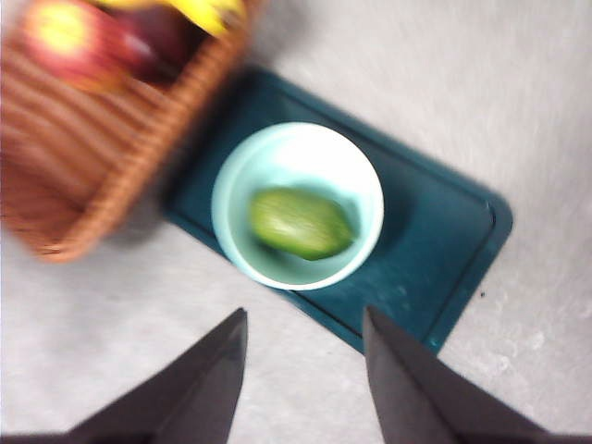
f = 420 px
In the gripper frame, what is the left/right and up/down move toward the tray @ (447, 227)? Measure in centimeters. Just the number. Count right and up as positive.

+11, -5

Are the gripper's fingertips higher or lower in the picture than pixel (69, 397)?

higher

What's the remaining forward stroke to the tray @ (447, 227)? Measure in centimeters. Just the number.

20

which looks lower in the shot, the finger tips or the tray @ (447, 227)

the finger tips

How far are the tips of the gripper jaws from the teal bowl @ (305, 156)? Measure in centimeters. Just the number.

22

